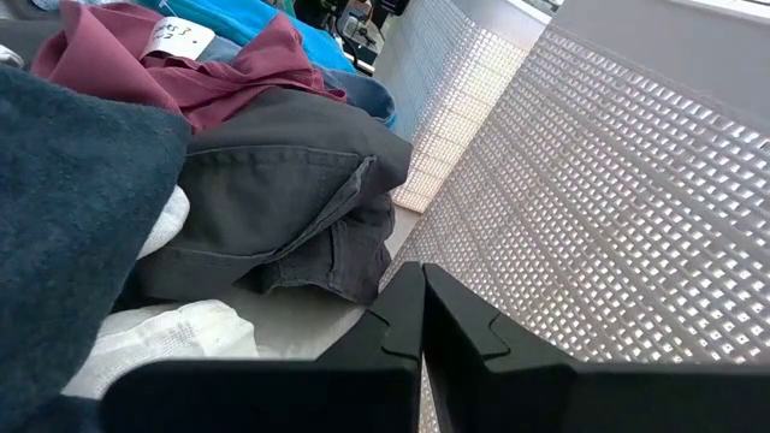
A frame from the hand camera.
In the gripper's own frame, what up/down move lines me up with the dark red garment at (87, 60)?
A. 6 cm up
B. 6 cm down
A
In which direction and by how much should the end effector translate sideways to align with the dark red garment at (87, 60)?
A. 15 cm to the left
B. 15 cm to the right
A
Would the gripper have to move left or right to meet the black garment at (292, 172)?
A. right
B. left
B
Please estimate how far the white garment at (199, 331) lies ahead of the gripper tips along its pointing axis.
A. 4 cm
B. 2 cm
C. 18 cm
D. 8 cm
A
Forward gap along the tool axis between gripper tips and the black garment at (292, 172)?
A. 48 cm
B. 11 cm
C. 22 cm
B
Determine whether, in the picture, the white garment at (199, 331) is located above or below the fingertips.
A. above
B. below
B
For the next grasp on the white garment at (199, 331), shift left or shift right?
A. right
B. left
B
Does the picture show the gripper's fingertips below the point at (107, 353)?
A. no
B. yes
A
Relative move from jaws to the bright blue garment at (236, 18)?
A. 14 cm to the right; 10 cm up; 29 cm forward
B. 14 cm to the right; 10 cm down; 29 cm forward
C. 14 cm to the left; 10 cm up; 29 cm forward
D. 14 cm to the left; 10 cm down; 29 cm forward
C
